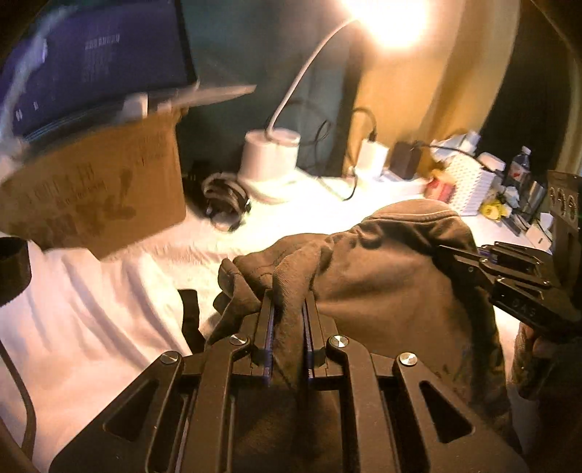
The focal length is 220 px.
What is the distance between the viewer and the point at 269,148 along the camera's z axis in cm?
28.4

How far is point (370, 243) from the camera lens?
14.0 centimetres

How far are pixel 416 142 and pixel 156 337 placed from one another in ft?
1.532

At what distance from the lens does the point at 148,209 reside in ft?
0.631

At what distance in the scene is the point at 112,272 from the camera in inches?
5.09

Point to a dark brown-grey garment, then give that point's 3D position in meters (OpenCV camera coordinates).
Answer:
(382, 276), at (0.055, 0.022, 0.123)

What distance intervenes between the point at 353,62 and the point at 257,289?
1.127 feet

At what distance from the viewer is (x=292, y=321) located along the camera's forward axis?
8.7 cm

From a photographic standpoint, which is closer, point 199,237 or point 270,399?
point 270,399

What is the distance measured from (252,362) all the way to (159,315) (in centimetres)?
8.6

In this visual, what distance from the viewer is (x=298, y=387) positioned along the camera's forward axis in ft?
0.230

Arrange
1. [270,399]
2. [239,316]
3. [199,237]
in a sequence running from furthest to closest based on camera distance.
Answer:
[199,237]
[239,316]
[270,399]

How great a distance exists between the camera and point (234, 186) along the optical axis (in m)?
0.264

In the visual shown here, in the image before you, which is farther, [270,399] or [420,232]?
[420,232]

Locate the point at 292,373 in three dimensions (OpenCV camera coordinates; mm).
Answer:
(1, 50, 73)

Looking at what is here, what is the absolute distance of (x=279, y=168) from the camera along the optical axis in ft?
1.029

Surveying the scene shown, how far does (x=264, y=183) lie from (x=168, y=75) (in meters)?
0.199

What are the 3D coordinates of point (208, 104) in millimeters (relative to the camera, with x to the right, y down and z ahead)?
(-108, -182, 246)
